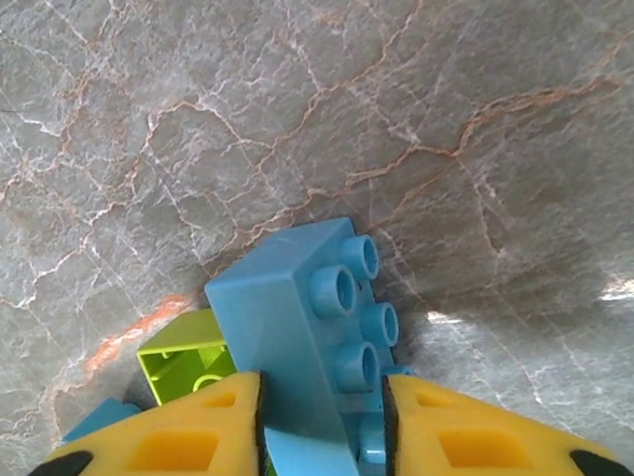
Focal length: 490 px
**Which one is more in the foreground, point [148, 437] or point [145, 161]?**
point [148, 437]

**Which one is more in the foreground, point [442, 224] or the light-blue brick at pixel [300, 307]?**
the light-blue brick at pixel [300, 307]

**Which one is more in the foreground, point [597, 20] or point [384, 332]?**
point [597, 20]

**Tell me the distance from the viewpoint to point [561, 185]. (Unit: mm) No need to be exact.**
93 mm

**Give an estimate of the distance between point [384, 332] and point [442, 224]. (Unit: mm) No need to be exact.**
26 mm

